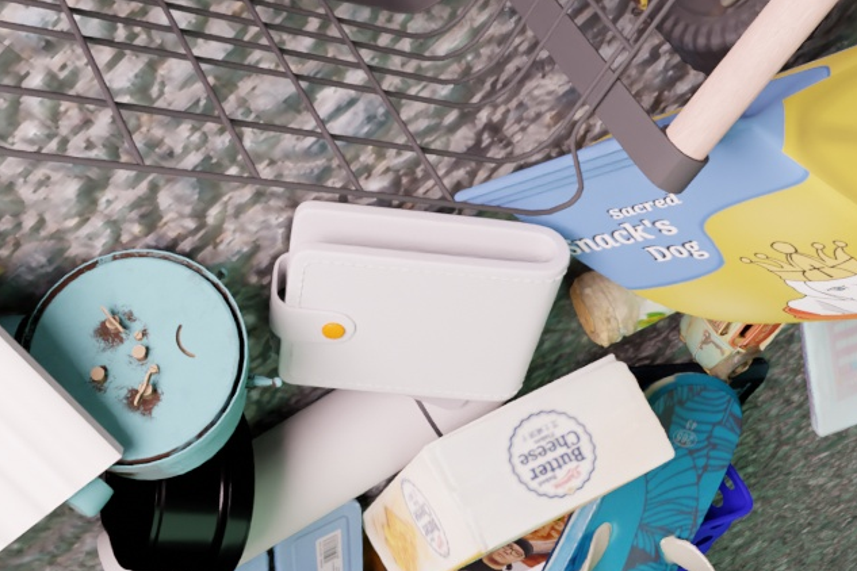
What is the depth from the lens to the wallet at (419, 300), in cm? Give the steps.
Edge pixels: (271, 278), (552, 306)
Actual span parallel to the image plane ≈ 12.4 cm
Span in pixels = sqrt((552 - 271)^2 + (306 - 278)^2) = 282 px
Focal length ≈ 1240 px
Distance = focal length * actual span / span in pixels = 1240 * 12.4 / 282 = 54.5 cm
